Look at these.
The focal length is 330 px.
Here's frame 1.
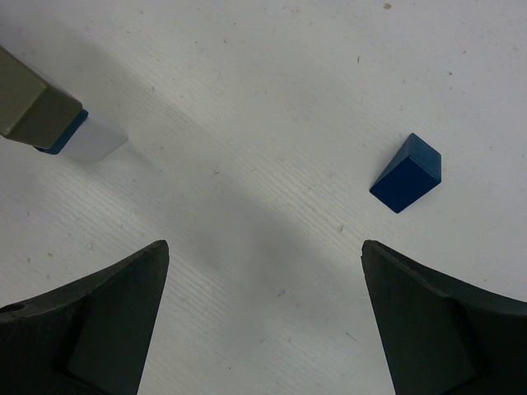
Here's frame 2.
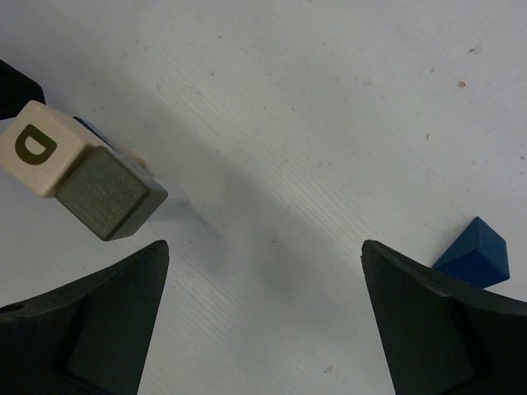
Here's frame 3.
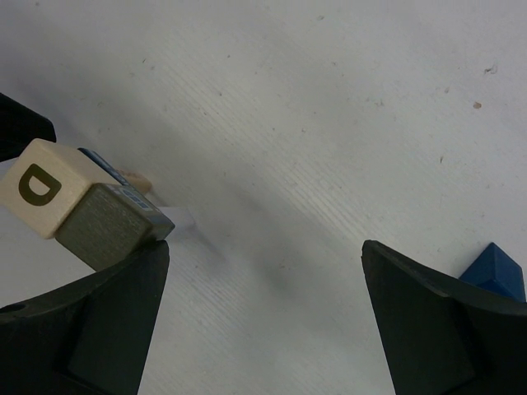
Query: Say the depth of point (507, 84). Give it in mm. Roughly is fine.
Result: 229 mm
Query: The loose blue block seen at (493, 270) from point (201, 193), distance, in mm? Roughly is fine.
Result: 200 mm
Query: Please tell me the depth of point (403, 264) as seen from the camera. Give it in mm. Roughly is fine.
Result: 109 mm
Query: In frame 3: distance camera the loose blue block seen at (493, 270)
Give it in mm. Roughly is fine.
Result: 206 mm
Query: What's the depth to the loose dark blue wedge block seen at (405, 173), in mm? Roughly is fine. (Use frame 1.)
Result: 222 mm
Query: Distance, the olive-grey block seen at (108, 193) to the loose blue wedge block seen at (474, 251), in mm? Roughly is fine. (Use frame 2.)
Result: 216 mm
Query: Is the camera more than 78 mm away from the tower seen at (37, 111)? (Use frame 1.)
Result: yes
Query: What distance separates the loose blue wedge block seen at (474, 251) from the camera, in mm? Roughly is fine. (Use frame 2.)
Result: 209 mm
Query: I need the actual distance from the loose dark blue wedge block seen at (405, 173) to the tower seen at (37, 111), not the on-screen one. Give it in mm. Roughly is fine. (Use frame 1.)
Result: 212 mm
